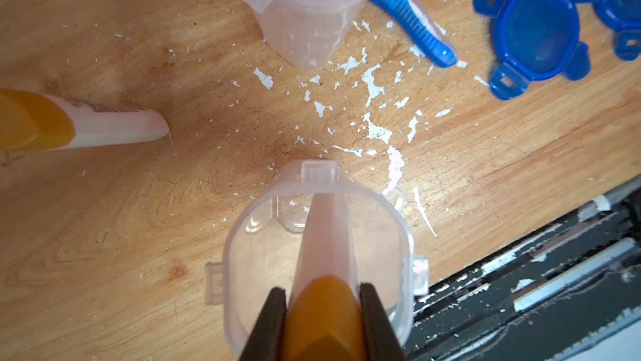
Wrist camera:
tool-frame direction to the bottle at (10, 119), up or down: up
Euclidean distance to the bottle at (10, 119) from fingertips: 14.2 centimetres
